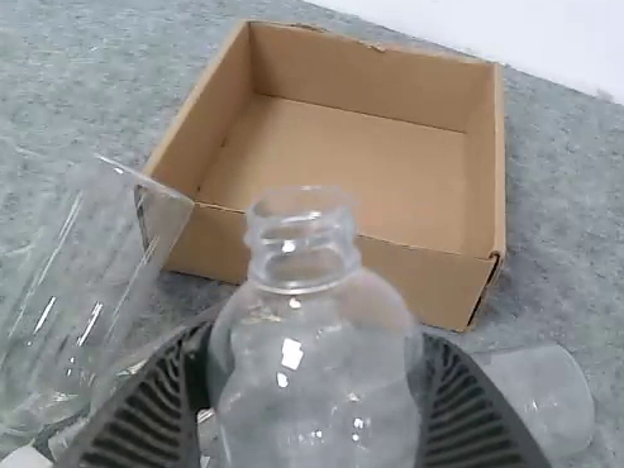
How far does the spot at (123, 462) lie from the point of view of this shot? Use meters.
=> Maybe 0.087 meters.
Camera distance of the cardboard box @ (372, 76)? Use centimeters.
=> The cardboard box @ (372, 76) sits about 34.7 centimeters away.
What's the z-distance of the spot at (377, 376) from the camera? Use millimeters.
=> Somewhere near 110 millimeters.
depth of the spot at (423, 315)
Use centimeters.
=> That's 26.3 centimeters.
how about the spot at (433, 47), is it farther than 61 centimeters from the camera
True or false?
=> false
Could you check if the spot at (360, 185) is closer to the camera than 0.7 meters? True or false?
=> true
